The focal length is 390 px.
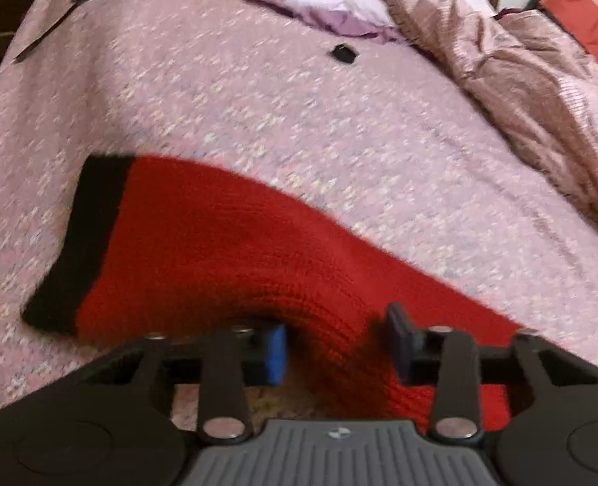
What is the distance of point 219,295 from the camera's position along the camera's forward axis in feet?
0.432

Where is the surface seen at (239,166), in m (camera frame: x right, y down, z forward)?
(-0.036, -0.045, 0.232)

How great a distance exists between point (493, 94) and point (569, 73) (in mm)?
390

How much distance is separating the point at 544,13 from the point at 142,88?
2475 mm

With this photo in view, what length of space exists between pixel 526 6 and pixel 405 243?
8.070ft

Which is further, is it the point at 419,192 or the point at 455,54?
the point at 455,54

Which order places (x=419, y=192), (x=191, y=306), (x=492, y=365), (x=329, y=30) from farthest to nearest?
(x=329, y=30)
(x=419, y=192)
(x=191, y=306)
(x=492, y=365)

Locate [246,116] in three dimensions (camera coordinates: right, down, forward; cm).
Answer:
(-3.9, -9.0, 27.0)

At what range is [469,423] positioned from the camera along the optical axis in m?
0.060

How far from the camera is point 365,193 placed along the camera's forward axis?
0.882 feet

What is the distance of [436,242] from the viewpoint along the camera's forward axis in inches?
10.53

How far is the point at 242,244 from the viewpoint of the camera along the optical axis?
0.146m

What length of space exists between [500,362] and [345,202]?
0.175m

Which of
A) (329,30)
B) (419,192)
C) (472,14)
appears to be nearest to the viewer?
(419,192)

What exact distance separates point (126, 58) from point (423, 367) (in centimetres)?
29.1

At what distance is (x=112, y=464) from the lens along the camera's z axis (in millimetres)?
51

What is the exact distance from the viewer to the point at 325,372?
0.132 m

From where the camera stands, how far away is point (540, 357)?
0.264ft

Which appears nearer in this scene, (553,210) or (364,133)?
(364,133)

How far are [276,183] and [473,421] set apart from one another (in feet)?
0.632

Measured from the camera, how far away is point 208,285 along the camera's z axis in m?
0.133

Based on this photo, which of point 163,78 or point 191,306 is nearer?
point 191,306

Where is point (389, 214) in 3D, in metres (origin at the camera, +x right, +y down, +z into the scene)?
(0.062, -0.019, 0.265)
